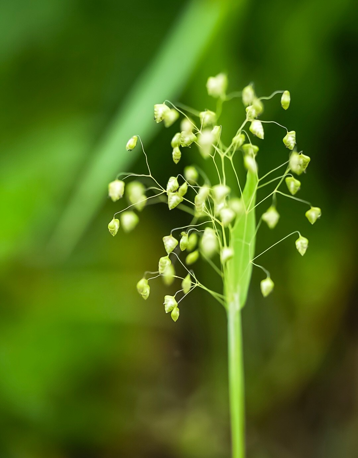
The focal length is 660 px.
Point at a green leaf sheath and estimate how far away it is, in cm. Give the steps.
Position in the image: (242, 247)
Opposite edges: (235, 302), (252, 172)
Size in pixels = sqrt((252 - 235)^2 + (302 - 172)^2) = 131 px
Actual size ≈ 2.7 cm
Depth = focal length * actual size / size in pixels = 660 * 2.7 / 131 = 13.6 cm
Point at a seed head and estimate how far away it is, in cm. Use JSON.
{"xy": [208, 243], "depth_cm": 11.3}
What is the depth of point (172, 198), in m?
0.126
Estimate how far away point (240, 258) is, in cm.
13.6
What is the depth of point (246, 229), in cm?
13.6
